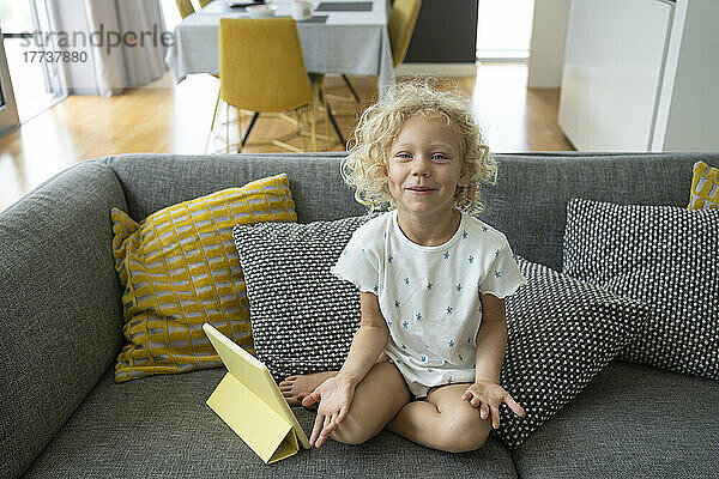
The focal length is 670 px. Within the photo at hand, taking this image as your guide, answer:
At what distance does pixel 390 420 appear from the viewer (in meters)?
1.30

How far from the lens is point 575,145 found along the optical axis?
4086 millimetres

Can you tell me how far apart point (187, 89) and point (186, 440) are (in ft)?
15.6

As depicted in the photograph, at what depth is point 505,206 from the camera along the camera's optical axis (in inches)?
65.0

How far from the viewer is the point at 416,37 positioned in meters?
5.80

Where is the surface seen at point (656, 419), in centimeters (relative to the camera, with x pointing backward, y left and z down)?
(-130, -58, 35)

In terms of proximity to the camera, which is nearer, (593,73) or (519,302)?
(519,302)

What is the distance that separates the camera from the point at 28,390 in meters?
1.21

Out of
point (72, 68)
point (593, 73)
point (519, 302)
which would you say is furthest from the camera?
point (72, 68)

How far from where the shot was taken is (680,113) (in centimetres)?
269

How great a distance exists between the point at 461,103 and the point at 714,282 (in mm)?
683

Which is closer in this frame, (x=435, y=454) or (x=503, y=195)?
(x=435, y=454)

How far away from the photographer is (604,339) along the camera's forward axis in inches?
54.0

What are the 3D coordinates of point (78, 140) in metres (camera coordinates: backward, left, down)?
(-4.36, 1.83, -0.64)

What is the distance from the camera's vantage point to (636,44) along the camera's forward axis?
119 inches

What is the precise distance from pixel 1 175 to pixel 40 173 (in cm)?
20

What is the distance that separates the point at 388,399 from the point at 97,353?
2.11ft

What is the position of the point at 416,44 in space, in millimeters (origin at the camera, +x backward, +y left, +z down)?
(-5832, -496, -1695)

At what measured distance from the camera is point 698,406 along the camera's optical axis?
1.34m

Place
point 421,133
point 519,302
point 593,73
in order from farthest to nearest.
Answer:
point 593,73
point 519,302
point 421,133

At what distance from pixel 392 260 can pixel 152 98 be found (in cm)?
457

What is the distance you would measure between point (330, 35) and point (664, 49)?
1595 millimetres

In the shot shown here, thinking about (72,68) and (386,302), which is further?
(72,68)
